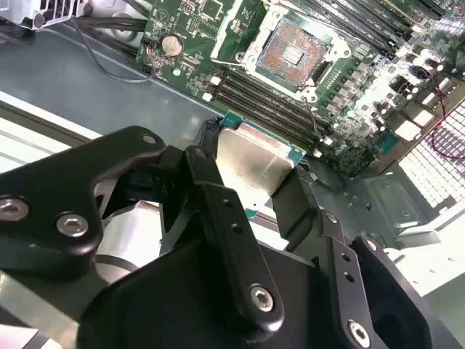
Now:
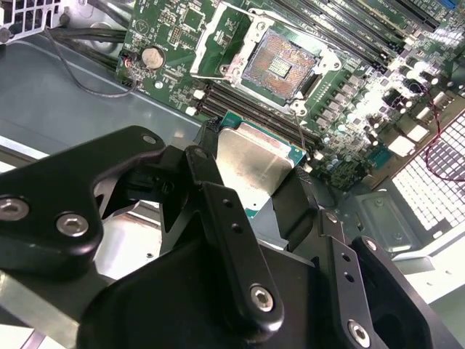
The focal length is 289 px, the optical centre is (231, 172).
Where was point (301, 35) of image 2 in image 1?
[313, 23]
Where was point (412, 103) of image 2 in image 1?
[418, 89]
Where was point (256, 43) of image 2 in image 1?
[271, 31]
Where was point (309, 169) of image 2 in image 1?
[319, 154]
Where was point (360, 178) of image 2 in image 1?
[368, 163]
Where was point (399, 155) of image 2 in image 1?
[406, 140]
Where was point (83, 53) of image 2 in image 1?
[105, 42]
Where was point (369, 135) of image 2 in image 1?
[376, 121]
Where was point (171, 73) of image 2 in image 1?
[188, 61]
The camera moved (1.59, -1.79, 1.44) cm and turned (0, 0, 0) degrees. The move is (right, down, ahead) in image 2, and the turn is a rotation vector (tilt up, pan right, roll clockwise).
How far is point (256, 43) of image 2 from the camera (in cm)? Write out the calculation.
Match in image 1: (271, 31)
Lens distortion: small
Corrected for the turn = (271, 31) rotated by (0, 0, 0) degrees = (271, 31)
Disparity in x = 271 − 256 = 15 px
Pixels from centre = 271 − 231 = 40 px
Depth = (focal length × move right − pixels from centre × move ahead) ÷ disparity = (289 × 1.59 − 40 × 1.44) ÷ 15 = (459.51 − 57.6) ÷ 15 = 401.91 ÷ 15 = 26.8 cm
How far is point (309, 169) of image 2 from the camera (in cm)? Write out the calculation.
Match in image 1: (319, 154)
Lens distortion: small
Corrected for the turn = (319, 154) rotated by (0, 0, 0) degrees = (319, 154)
Disparity in y = 154 − 169 = -15 px
Pixels from centre = 154 − 172 = -18 px
Depth = (focal length × move down − pixels from centre × move ahead) ÷ disparity = (289 × (-1.79) − (-18) × 1.44) ÷ (-15) = (-517.31 − (-25.92)) ÷ (-15) = -491.39 ÷ (-15) = 32.8 cm
